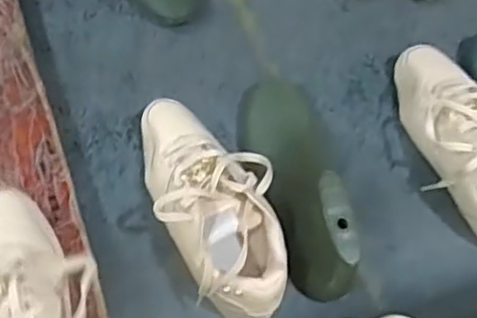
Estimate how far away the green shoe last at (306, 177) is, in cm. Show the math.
Edges: (259, 81), (342, 296)
Real size ≈ 24.2 cm
Size in the image = √((342 - 259)² + (296 - 81)²) = 230 px
Focal length ≈ 640 px
Depth = focal length × real size / size in the image = 640 × 24.2 / 230 = 67.3 cm
